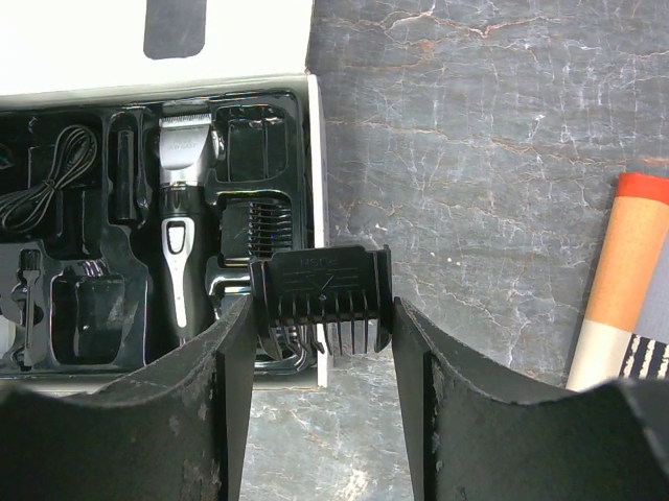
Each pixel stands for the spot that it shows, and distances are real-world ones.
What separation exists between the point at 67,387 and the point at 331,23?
34.0 centimetres

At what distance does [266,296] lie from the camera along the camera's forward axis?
0.14 m

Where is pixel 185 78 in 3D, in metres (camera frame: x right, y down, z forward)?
(-0.102, -0.120, 0.281)

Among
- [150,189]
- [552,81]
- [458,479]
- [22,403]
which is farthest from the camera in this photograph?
[552,81]

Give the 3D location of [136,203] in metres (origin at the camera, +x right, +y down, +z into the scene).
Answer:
(-0.140, -0.035, 0.290)

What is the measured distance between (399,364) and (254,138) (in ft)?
0.78

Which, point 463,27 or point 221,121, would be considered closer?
point 221,121

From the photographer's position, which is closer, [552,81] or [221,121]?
[221,121]

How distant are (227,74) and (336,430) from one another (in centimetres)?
27.1

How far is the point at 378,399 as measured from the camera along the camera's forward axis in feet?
1.02

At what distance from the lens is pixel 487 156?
31.7 centimetres

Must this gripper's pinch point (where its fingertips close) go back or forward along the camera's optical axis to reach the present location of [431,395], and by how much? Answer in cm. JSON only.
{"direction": "back", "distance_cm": 8.2}

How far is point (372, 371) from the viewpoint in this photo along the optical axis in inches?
12.28

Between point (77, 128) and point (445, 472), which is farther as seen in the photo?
point (77, 128)

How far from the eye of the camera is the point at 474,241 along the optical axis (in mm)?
313

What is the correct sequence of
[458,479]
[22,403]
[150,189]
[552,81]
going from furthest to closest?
1. [552,81]
2. [150,189]
3. [458,479]
4. [22,403]

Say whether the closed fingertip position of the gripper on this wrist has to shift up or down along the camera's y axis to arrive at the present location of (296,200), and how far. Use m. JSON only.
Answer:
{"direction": "up", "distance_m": 0.054}

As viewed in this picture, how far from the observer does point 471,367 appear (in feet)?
0.28

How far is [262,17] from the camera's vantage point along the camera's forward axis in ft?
0.92

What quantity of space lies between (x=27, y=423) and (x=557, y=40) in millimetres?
395

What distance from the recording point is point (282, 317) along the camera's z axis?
0.14 meters

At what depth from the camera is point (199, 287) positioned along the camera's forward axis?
0.925 ft

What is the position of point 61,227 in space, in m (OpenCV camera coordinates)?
(-0.204, -0.018, 0.304)

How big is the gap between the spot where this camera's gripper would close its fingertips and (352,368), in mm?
180

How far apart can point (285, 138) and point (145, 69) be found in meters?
0.11

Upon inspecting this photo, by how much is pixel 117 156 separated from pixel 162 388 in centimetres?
27.0

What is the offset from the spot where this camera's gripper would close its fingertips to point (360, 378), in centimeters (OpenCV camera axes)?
(2.3, 7.7, 16.4)
